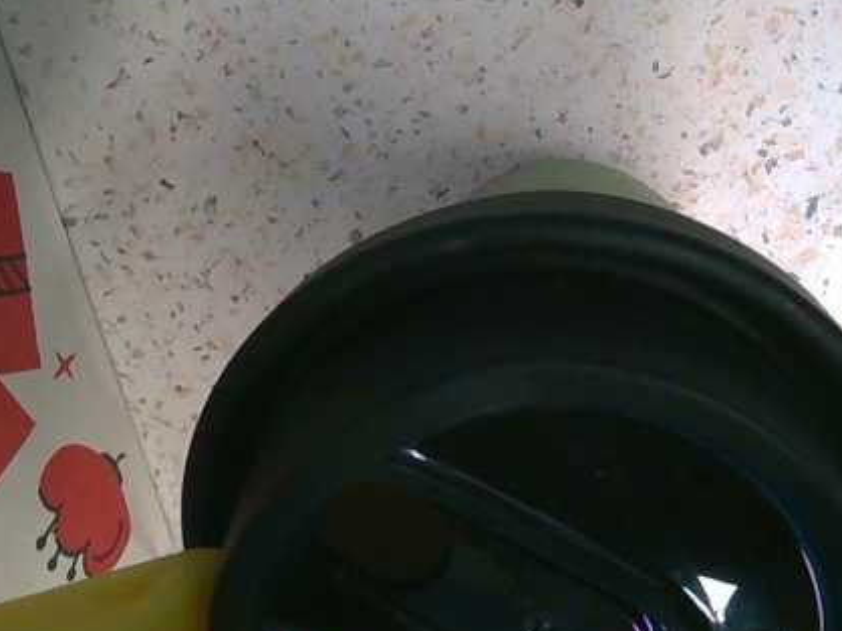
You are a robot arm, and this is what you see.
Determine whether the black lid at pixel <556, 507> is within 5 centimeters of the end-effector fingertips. yes
